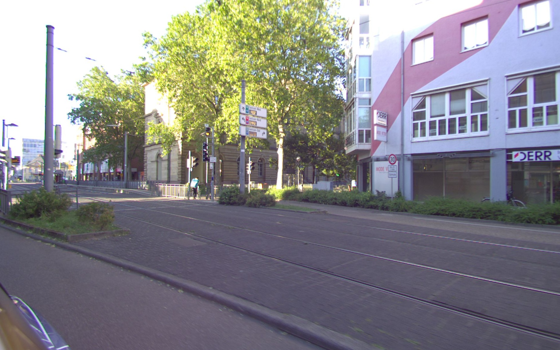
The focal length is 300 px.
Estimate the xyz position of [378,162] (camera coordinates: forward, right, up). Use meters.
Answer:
(18.56, 6.07, 0.72)

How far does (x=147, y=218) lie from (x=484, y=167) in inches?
967

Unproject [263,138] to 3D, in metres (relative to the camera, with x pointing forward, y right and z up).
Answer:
(16.68, -0.95, 1.96)

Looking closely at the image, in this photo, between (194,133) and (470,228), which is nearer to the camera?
(470,228)

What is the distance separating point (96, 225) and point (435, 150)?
15.9 meters

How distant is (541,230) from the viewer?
11.2 metres

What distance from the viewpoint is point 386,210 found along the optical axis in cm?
1627

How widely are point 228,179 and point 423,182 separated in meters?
27.7

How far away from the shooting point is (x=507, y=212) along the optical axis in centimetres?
1223

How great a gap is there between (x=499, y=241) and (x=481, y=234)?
1597 mm

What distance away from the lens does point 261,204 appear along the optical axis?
14491 millimetres

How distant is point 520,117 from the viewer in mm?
16162

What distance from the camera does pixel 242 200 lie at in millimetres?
15332

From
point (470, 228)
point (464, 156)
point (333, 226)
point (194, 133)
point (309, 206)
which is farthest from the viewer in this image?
point (194, 133)

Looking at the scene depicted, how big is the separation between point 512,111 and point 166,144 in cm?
2941

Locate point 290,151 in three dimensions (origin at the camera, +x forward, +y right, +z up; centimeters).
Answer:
(3715, 133, 279)

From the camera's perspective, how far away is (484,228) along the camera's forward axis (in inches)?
470

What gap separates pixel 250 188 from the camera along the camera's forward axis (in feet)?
137

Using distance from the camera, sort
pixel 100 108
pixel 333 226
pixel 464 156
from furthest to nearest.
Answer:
pixel 100 108
pixel 464 156
pixel 333 226

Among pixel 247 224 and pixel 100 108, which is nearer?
pixel 247 224

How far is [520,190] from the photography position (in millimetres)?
18660

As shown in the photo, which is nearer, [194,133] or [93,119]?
[194,133]

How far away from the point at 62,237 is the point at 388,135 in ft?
54.3
